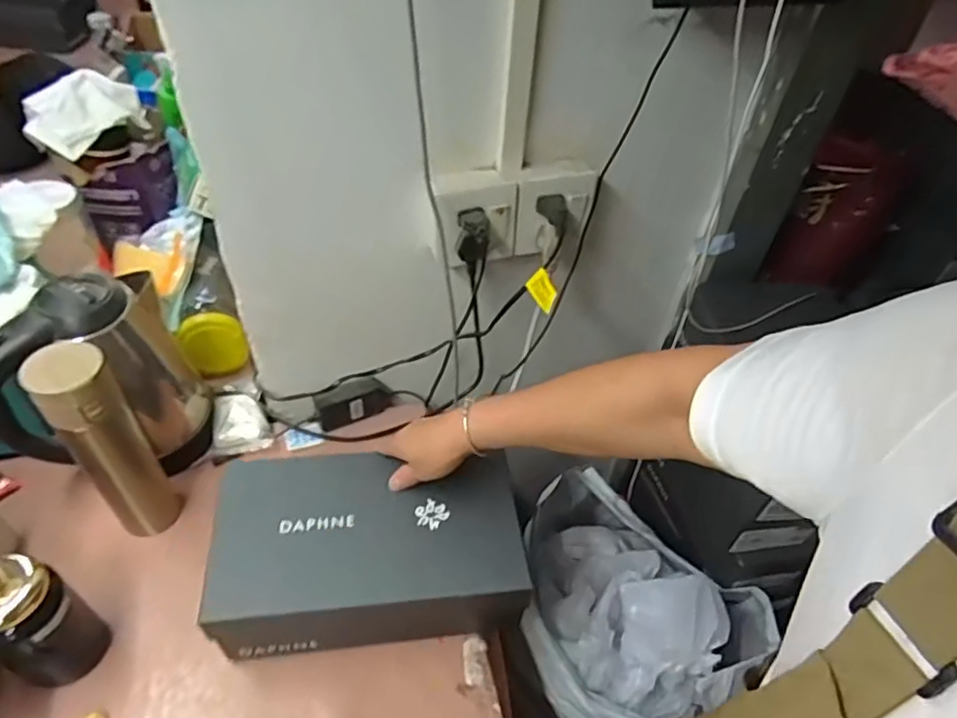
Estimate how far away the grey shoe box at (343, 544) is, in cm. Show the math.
Edges: (205, 568), (522, 534)
Actual span ≈ 32.8 cm
Span in pixels = sqrt((522 - 205)^2 + (568 - 534)^2) = 319 px
Focal length ≈ 620 px
Distance = focal length * actual span / span in pixels = 620 * 32.8 / 319 = 63.7 cm
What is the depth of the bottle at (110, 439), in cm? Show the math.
Edges: (45, 347), (169, 528)
Actual span ≈ 22.3 cm
Span in pixels = sqrt((169 - 45)^2 + (528 - 347)^2) = 219 px
Distance = focal length * actual span / span in pixels = 620 * 22.3 / 219 = 63.1 cm
